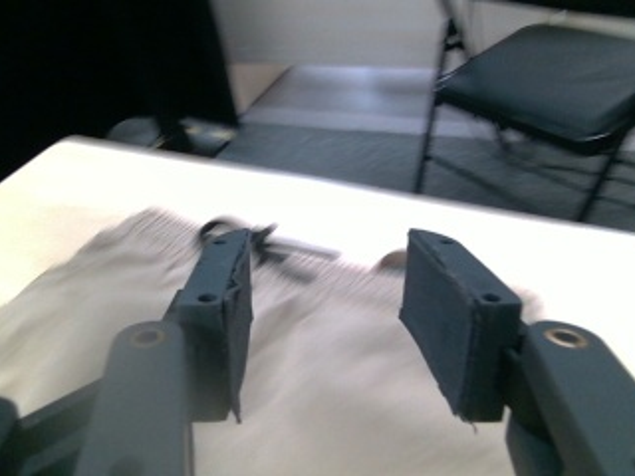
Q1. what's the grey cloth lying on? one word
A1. table

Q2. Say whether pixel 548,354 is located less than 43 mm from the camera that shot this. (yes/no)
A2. No.

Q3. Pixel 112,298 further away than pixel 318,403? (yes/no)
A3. Yes.

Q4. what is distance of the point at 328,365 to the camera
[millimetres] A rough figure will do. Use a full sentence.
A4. The estimated depth of the point at 328,365 from the camera is 295 mm.

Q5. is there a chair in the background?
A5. yes, top right

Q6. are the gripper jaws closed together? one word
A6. no

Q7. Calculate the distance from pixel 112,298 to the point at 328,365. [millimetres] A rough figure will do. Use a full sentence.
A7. The point at 328,365 lies at a distance from pixel 112,298 of about 201 mm.

